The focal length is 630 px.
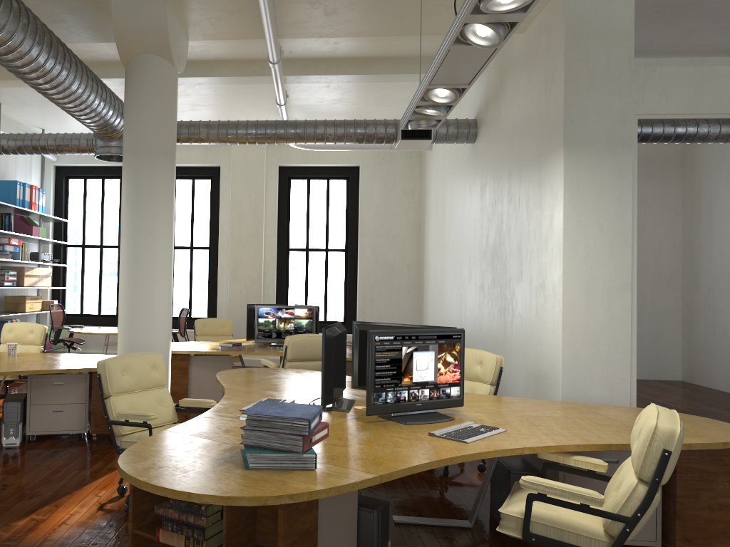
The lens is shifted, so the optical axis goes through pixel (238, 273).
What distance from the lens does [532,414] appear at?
4147mm

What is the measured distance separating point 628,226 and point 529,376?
163 cm

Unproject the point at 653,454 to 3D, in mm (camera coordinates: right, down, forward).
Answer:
(1744, 763, 2660)

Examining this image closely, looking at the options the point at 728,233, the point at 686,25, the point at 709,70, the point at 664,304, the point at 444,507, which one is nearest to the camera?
the point at 444,507

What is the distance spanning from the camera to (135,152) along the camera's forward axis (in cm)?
597

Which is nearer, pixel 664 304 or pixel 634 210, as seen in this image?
pixel 634 210

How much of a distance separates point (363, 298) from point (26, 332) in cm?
668

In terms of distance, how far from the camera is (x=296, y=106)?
33.2 ft

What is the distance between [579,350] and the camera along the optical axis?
5.20 meters

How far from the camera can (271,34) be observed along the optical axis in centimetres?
620

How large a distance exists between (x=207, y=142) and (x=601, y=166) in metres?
4.86

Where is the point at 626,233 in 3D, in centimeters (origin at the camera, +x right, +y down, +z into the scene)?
(318, -32, 518)

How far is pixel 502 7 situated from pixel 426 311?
28.9ft

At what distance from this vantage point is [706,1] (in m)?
6.21

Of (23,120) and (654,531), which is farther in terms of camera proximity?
(23,120)

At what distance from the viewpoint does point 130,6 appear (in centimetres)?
575

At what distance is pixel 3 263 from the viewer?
11284 mm

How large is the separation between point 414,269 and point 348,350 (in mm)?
4576

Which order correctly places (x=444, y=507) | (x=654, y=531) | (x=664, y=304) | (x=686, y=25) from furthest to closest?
(x=664, y=304), (x=686, y=25), (x=444, y=507), (x=654, y=531)

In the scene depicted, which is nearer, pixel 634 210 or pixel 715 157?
pixel 634 210

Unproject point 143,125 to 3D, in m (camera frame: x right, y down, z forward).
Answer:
(-0.90, -1.39, 5.96)

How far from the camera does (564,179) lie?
17.2 ft

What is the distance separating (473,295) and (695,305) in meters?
5.95
